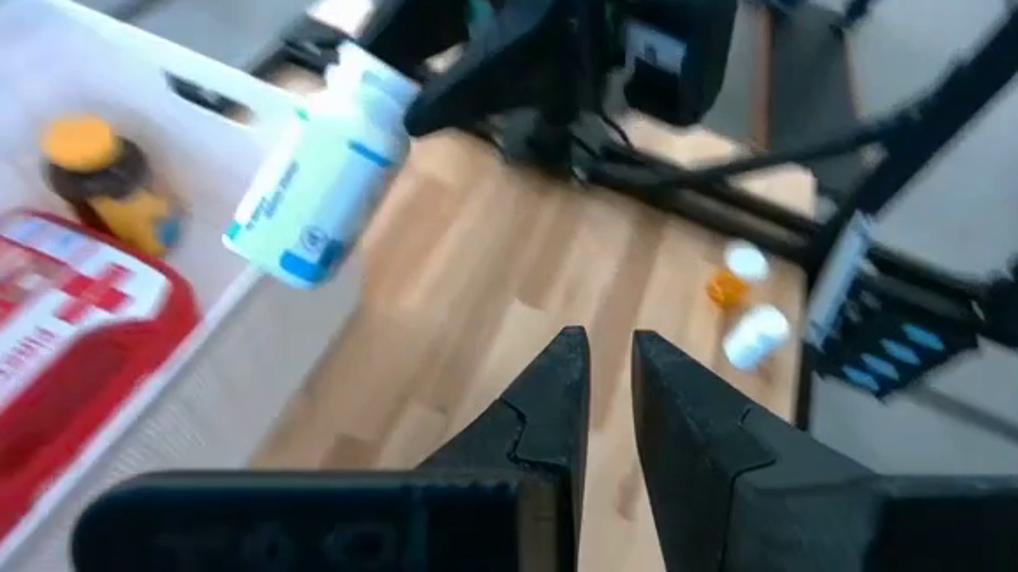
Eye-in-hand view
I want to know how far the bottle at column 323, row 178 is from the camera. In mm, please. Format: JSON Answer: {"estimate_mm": 199}
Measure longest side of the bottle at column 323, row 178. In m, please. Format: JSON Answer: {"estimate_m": 0.085}
